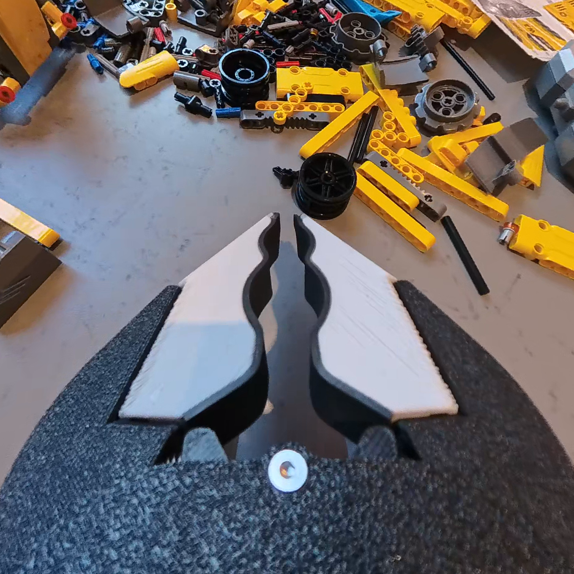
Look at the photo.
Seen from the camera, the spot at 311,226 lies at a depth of 0.122 meters.
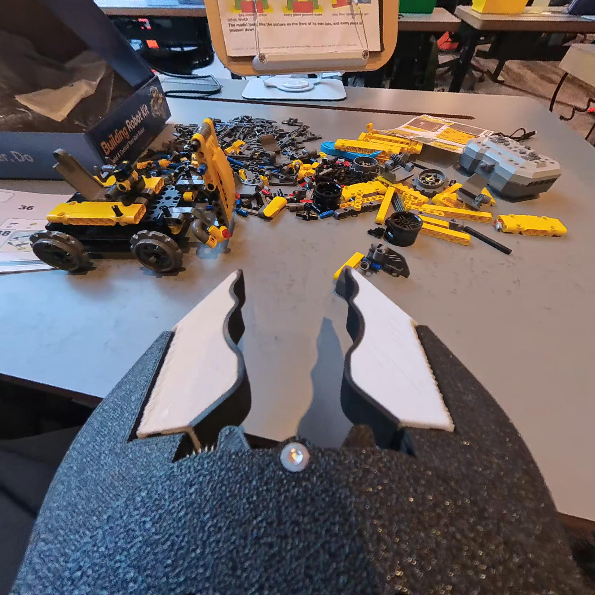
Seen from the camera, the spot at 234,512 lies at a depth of 0.044 meters.
